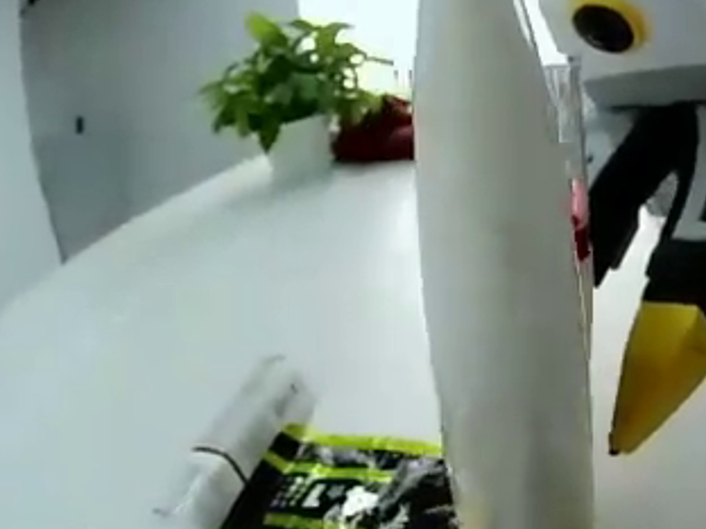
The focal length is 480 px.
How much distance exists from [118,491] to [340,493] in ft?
0.49

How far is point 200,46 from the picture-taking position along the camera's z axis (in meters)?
2.39

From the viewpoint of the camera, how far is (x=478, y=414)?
0.245 ft

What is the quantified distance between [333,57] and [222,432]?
863 mm

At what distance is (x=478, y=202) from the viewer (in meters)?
0.07

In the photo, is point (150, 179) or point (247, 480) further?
point (150, 179)

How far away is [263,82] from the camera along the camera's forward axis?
92.9 centimetres

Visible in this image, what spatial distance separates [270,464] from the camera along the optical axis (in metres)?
0.23

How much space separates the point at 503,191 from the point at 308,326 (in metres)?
0.31

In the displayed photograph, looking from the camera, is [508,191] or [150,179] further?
[150,179]

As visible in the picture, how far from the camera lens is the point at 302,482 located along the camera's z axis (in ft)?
0.70

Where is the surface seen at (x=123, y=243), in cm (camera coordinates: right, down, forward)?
(-50.2, -6.3, 95.1)

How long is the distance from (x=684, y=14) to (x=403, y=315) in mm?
272

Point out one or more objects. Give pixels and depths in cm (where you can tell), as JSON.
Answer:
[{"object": "green-black sachet", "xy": [308, 507], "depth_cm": 19.5}, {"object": "table", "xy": [150, 369], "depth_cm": 37.4}, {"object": "clear tube", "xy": [227, 460]}, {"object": "white squeeze tube", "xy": [501, 279], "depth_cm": 6.7}]

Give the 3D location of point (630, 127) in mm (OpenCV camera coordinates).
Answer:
(104, -59, 163)

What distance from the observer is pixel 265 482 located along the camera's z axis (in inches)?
8.58

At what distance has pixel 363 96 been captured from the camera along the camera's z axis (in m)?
0.99

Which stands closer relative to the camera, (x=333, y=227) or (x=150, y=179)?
(x=333, y=227)
